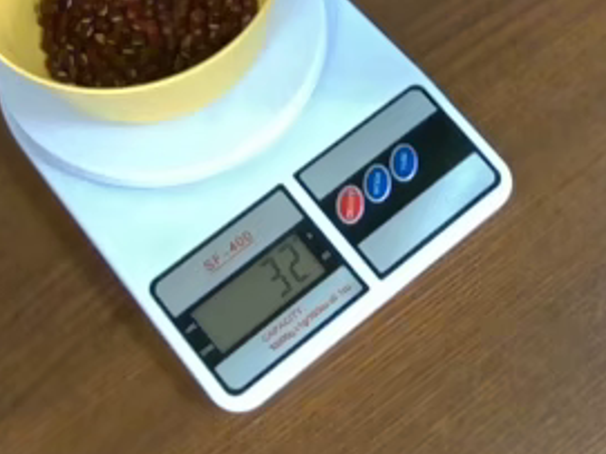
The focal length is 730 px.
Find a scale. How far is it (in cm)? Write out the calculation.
Pixel: (269, 211)
Edge pixels: (101, 254), (384, 34)
Size in the image = sqrt((384 - 101)^2 + (254 - 34)^2) = 358 px
Real size ≈ 15.2 cm
Distance = focal length * real size / size in the image = 730 * 15.2 / 358 = 31.0 cm
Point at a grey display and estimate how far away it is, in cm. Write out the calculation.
Pixel: (244, 303)
Edge pixels: (205, 333), (309, 252)
Size in the image = sqrt((309 - 205)^2 + (333 - 252)^2) = 132 px
Real size ≈ 5.2 cm
Distance = focal length * real size / size in the image = 730 * 5.2 / 132 = 28.8 cm
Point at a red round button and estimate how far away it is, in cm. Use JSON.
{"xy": [349, 200], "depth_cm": 29.6}
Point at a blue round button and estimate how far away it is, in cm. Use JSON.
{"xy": [403, 155], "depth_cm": 30.2}
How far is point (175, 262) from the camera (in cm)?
28.8
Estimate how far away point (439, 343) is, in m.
0.295
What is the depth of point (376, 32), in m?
0.319
